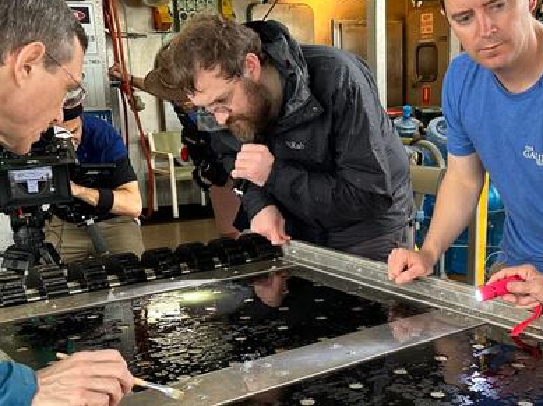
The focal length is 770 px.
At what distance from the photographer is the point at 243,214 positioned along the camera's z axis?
283cm

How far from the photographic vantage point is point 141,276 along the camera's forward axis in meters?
2.03

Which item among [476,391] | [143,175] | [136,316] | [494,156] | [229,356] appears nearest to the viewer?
[476,391]

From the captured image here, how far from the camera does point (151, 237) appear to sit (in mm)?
7447

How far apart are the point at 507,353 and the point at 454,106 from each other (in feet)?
3.45

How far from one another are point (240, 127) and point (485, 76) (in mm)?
747

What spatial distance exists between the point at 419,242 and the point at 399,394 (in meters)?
3.55

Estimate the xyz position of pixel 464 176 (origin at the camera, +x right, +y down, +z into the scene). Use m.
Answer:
(0.58, -0.08, 2.30)

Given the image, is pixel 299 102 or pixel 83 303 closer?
pixel 83 303

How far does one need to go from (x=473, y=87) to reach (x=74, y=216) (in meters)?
1.90

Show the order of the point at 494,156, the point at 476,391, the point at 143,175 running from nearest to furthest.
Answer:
the point at 476,391, the point at 494,156, the point at 143,175

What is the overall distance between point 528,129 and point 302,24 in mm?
7533

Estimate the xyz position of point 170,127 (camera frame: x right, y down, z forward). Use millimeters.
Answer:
(-1106, -827, 8986)

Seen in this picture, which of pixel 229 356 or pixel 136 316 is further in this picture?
pixel 136 316

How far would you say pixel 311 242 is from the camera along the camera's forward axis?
248 centimetres

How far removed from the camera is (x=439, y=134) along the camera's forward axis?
206 inches

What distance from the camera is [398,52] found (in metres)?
9.41

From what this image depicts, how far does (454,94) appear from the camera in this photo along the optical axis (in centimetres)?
225

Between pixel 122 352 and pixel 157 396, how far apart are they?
261 mm

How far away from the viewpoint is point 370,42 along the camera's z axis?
5585mm

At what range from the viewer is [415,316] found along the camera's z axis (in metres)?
1.62

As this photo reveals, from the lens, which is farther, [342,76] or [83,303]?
[342,76]

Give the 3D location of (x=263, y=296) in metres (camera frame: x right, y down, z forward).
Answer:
(-0.02, 0.23, 1.86)
